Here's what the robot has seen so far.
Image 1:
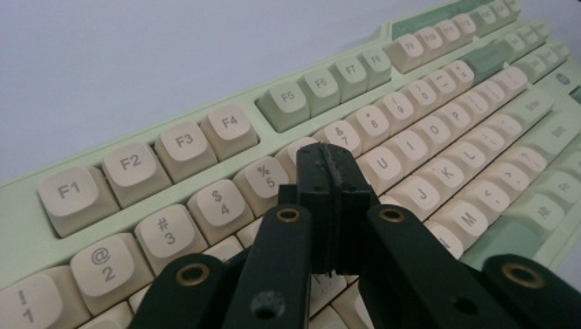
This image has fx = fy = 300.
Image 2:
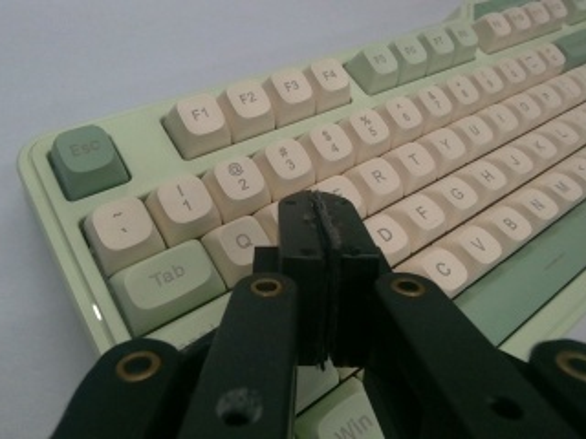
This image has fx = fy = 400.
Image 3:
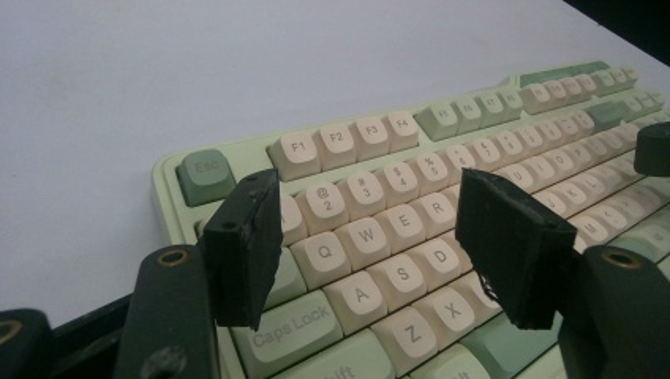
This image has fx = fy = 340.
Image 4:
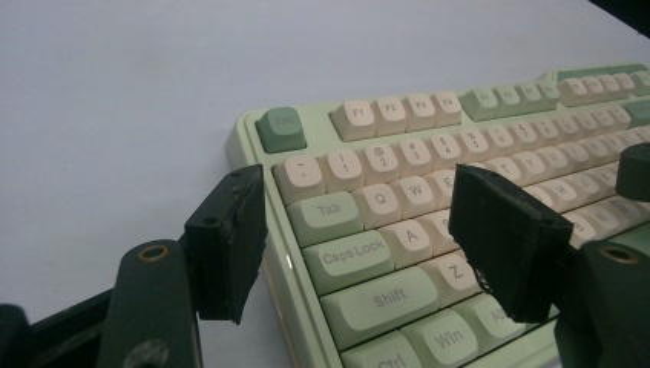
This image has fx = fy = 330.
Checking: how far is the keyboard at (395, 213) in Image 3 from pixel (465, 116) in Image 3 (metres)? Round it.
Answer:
0.08 metres
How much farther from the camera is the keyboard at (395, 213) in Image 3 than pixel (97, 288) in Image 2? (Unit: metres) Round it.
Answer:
0.04 metres
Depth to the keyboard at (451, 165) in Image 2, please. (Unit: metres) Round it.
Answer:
0.16 metres
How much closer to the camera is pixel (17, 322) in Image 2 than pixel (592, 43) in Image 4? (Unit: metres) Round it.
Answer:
0.27 metres
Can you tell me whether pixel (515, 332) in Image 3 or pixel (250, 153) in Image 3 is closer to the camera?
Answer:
Pixel (515, 332) in Image 3
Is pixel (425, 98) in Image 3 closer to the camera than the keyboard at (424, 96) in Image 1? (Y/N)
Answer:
N
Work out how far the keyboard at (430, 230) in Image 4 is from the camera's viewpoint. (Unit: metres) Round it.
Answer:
0.13 metres
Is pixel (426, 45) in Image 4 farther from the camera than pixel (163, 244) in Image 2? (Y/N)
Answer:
Y
